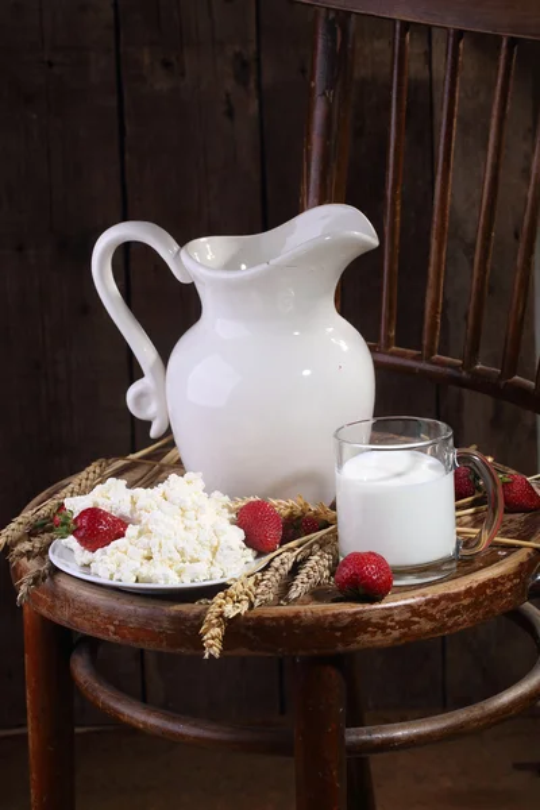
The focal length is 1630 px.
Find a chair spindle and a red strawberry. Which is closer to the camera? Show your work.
Chair spindle: pixel (488, 204), depth ~ 150.0 cm
Red strawberry: pixel (92, 527), depth ~ 117.5 cm
Depths: 117.5 < 150.0
Answer: red strawberry
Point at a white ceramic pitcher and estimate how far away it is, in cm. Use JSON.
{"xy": [254, 351], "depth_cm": 129.4}
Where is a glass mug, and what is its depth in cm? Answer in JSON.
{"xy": [408, 496], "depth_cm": 116.0}
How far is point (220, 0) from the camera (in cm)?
183.4
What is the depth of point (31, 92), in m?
1.838
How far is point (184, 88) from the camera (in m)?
1.855
